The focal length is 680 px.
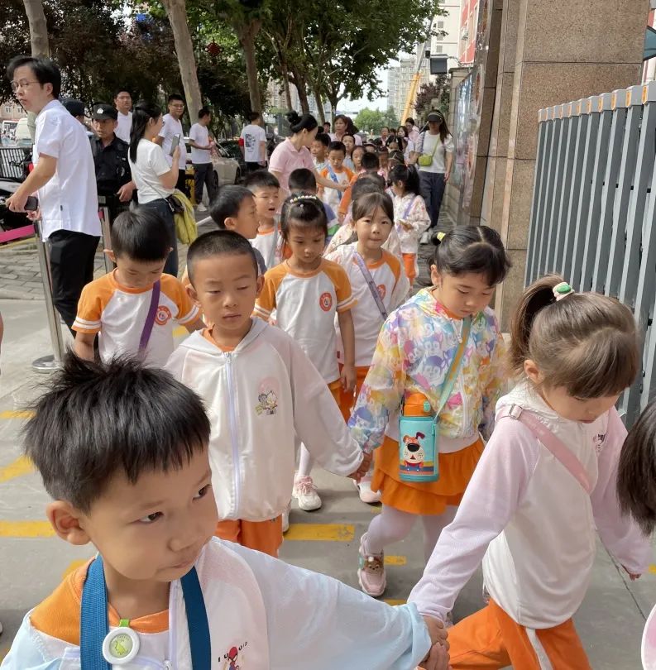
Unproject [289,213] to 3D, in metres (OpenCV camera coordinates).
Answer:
(-0.19, -0.60, 3.36)

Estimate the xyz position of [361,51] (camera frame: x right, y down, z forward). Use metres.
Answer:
(1.73, -14.44, 34.50)

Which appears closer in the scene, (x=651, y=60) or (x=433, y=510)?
(x=433, y=510)

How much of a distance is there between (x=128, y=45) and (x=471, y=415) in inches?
1121

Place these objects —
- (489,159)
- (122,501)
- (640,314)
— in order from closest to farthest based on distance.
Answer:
(122,501) → (640,314) → (489,159)

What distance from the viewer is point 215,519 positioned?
3.97ft

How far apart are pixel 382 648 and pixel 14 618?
1780mm

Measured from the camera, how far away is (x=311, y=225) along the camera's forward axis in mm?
3303

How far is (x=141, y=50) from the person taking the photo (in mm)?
26891

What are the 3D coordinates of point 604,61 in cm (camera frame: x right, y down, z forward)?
(218, -216, 534)

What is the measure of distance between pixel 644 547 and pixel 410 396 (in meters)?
0.94

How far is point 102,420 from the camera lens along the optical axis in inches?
44.7

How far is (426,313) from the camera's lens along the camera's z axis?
254cm

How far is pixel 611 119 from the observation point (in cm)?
390

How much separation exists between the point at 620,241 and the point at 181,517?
3240 millimetres

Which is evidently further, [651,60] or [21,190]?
[651,60]

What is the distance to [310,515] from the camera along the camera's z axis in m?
3.37

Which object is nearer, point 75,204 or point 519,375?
point 519,375

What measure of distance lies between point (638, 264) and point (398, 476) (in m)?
1.86

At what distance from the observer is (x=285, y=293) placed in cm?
332

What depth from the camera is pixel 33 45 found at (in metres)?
9.54

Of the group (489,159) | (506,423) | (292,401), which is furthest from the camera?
(489,159)

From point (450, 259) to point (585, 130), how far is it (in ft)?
8.21
